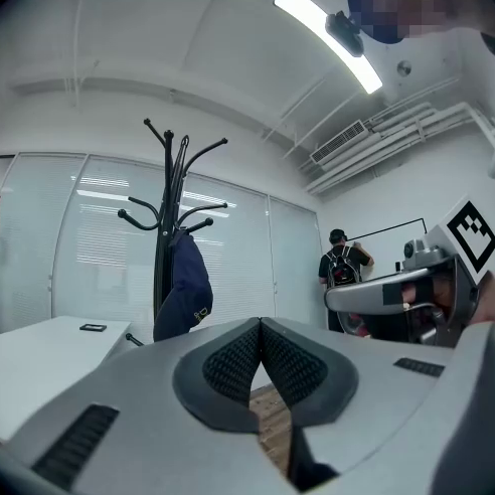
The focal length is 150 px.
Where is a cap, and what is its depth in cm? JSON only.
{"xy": [181, 295], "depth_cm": 25.6}
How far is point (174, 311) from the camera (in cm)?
23.9
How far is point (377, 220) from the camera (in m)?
1.899
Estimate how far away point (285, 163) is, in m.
2.437
